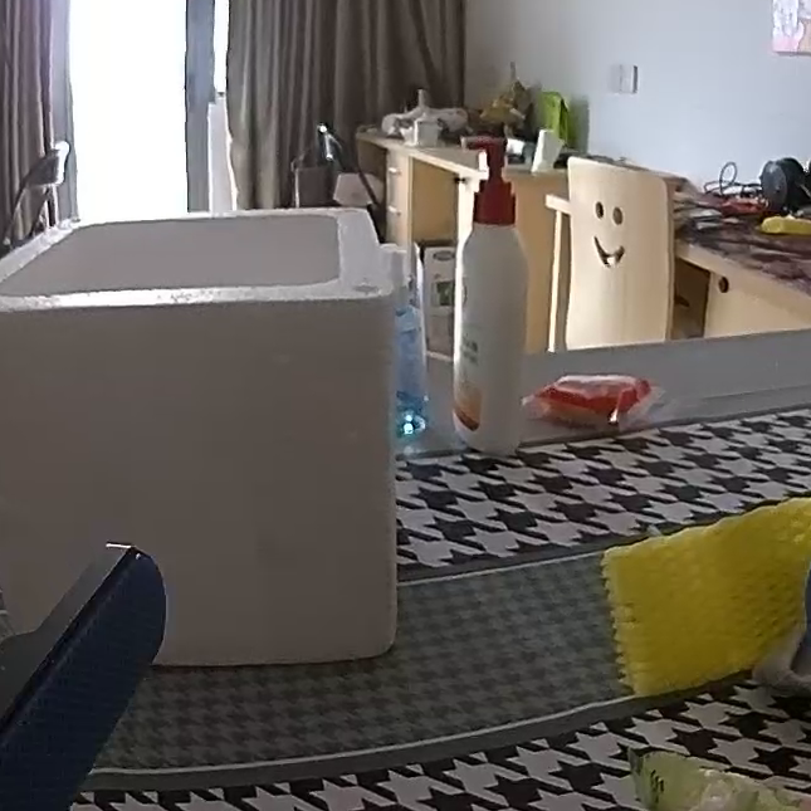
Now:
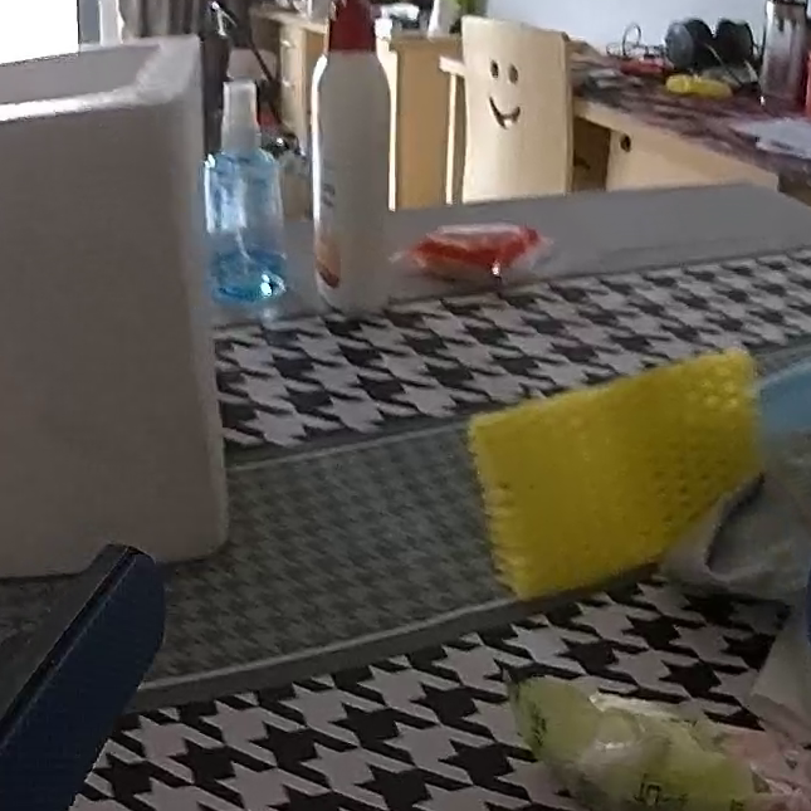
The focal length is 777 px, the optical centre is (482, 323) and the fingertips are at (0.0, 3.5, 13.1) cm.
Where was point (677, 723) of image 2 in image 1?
[763, 788]
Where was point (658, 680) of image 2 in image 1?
[748, 761]
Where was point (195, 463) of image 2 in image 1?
[377, 580]
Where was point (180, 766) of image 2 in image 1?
out of view
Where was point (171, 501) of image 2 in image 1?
[355, 612]
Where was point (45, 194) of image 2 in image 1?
[268, 361]
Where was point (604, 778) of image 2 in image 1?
out of view
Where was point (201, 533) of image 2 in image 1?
[375, 638]
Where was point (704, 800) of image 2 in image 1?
out of view
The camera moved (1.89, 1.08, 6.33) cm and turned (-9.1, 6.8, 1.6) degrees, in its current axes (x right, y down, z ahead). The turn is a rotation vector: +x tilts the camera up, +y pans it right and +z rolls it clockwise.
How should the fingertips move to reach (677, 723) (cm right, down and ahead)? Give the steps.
Match in image 1: (763, 788)
Lens distortion: too large to triangulate
Estimated depth ≈ 17.4 cm
Right of the camera ≈ 5.0 cm
Down from the camera ≈ 10.1 cm
Offset = (right, down, depth) - fingertips = (5.0, 10.1, 17.4) - (0.0, 3.5, 13.1) = (5.0, 6.6, 4.3) cm
Would the fingertips close on that exact spot? no
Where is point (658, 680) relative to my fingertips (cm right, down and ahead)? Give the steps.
Match in image 1: (748, 761)
Lens distortion: too large to triangulate
Estimated depth ≈ 22.1 cm
Right of the camera ≈ 5.5 cm
Down from the camera ≈ 11.2 cm
Offset = (right, down, depth) - fingertips = (5.5, 11.2, 22.1) - (0.0, 3.5, 13.1) = (5.5, 7.7, 9.0) cm
Would the fingertips close on that exact spot? no
